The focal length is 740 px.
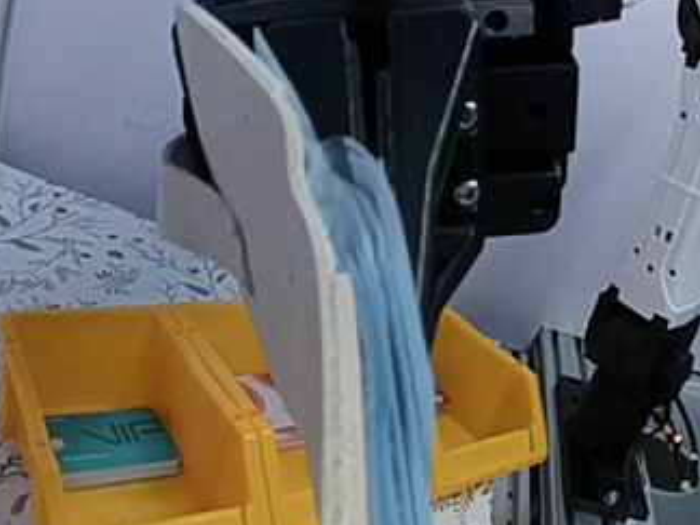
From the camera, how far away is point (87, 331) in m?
0.455

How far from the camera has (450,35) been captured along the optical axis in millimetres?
150

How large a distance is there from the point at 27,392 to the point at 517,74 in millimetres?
310

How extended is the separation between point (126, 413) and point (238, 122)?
392 mm

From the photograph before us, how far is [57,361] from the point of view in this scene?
17.59 inches

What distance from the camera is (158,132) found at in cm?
83.1

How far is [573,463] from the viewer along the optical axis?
22.39 inches

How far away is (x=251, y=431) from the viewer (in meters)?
0.397

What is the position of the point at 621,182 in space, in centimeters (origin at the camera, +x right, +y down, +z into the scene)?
(29.0, -8.3, 75.0)

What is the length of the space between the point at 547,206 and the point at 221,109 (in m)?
0.099

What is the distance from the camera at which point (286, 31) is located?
0.508 feet

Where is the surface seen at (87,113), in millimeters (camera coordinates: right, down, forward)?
(-319, -175, 842)

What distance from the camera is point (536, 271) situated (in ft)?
2.640

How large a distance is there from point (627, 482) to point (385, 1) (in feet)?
1.659

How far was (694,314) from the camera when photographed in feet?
1.698

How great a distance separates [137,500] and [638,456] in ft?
1.376

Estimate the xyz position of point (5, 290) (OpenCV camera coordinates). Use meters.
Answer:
(-0.293, 0.028, 0.583)

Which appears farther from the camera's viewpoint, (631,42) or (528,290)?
(528,290)

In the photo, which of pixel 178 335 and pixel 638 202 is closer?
pixel 178 335

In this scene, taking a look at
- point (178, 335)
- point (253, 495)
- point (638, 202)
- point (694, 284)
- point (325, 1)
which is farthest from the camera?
point (638, 202)

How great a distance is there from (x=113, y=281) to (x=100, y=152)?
266 millimetres

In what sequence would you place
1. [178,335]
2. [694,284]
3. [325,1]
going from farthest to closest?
1. [694,284]
2. [178,335]
3. [325,1]

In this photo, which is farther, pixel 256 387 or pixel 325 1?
pixel 256 387
